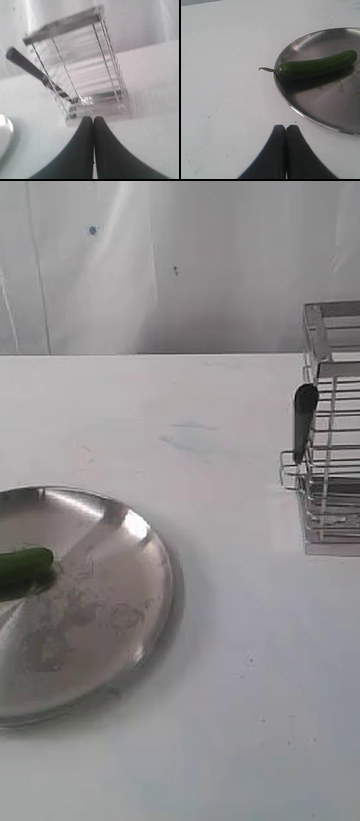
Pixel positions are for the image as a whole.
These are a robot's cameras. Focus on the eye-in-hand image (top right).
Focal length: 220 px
Query: Depth estimate for the spot at pixel x=282, y=175, please.
Result: 3.0 in
Query: I need to know which is nearer the camera, the dark-green vegetable at x=317, y=64 or the spot at pixel x=347, y=143.
Result: the spot at pixel x=347, y=143
Query: Can you tell how far the spot at pixel x=201, y=138 is from the camera?
Result: 11.7 in
Query: I'd like the distance from the camera to the spot at pixel x=289, y=155.
Result: 3.4 in
Query: What is the depth value of the spot at pixel x=262, y=109?
Result: 12.7 in
